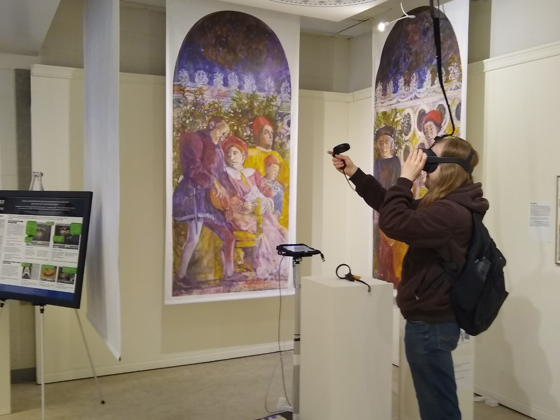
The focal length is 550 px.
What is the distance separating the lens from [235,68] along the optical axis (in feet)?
14.5

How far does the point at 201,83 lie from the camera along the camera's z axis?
4311 millimetres

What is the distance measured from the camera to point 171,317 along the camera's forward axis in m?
4.56

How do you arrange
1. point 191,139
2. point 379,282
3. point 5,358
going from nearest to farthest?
point 379,282 → point 5,358 → point 191,139

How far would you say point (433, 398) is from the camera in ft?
7.61

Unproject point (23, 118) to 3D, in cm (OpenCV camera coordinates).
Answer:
(-196, -70, 432)

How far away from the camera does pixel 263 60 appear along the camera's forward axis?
4.49 m

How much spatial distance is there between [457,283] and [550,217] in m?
1.46

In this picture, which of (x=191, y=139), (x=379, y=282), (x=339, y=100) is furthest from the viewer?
(x=339, y=100)

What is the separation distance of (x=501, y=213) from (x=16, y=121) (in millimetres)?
3622

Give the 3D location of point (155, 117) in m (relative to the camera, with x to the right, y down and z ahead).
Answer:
(-1.00, -0.74, 4.48)

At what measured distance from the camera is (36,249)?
3.24 m

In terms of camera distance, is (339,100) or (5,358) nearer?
(5,358)

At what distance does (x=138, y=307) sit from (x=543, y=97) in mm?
3296

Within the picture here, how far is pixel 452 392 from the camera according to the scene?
2318 millimetres

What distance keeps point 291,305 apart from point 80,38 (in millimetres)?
2839

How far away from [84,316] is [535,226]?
330cm

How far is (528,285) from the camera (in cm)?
349

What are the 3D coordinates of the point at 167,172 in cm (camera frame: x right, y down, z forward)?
(-84, -28, 421)

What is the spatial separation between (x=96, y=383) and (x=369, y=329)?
200cm

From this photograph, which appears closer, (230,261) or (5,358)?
(5,358)

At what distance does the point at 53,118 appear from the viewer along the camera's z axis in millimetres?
4170

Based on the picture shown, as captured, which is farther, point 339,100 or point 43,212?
point 339,100
